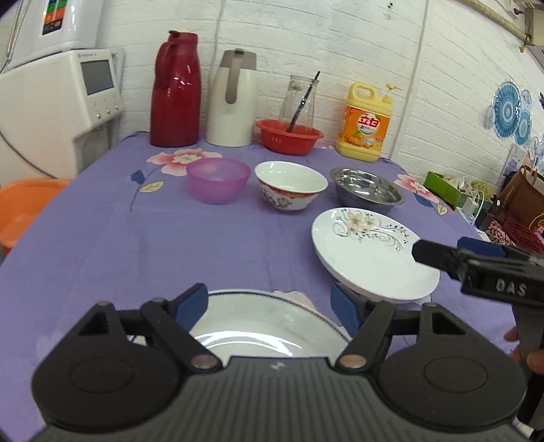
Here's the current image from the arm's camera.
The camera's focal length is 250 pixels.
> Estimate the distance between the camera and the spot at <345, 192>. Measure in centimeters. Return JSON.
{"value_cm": 40.1}
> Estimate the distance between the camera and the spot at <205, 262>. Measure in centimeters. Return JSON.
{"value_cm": 26.8}
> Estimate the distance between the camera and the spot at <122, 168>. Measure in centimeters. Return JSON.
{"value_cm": 42.2}
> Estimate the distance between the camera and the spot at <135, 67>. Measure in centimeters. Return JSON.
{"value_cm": 56.1}
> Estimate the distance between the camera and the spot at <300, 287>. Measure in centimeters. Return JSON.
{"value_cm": 26.4}
